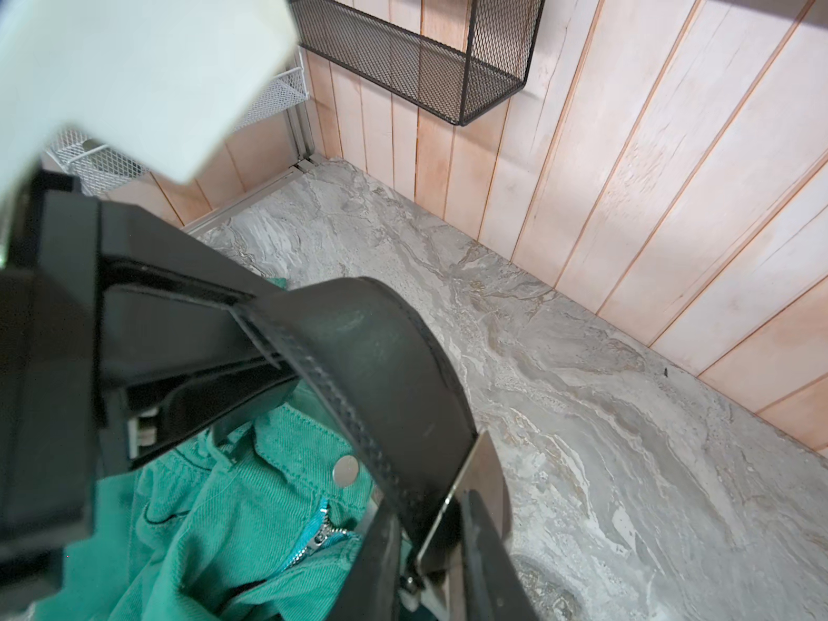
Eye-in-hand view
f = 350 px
From where the fingers are now, what move reaches the metal buckle at (474, 492)? Give all three directions. A rough figure will do.
1 centimetre to the right, 1 centimetre up and 0 centimetres back
